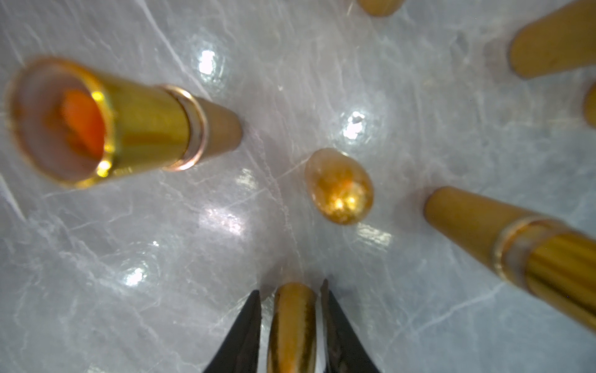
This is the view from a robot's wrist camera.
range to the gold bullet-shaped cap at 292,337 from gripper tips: 2.1 centimetres
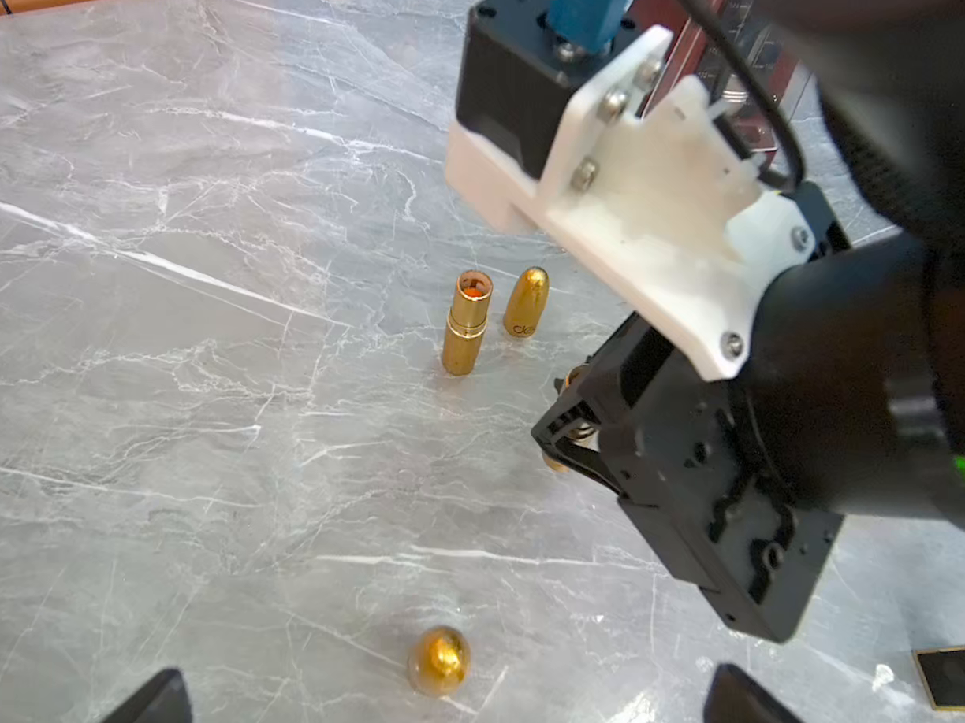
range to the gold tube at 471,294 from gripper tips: 16.5 centimetres
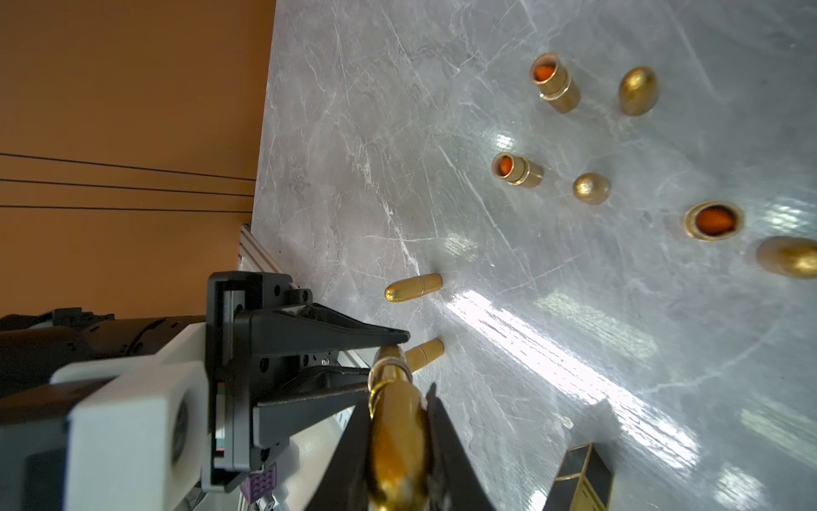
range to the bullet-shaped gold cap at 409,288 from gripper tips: 17.1 centimetres
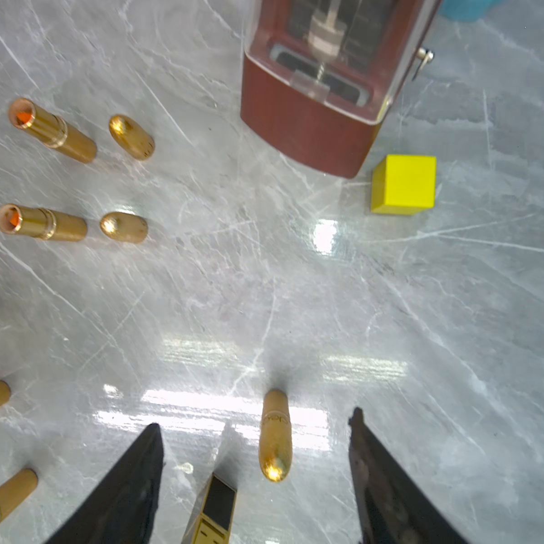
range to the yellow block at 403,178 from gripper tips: 16.1 centimetres
